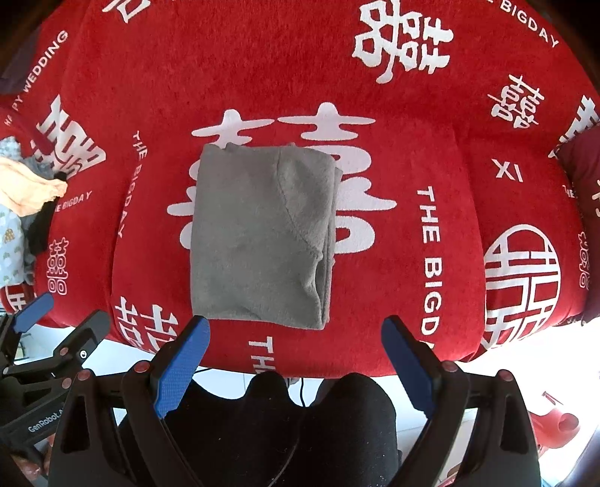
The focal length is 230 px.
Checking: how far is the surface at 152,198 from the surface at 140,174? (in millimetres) 113 millimetres
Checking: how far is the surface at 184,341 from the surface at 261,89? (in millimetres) 440 millimetres
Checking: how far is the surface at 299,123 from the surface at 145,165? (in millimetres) 378 millimetres
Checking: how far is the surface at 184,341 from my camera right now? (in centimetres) 9.3 centimetres
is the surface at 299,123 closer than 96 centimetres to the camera Yes
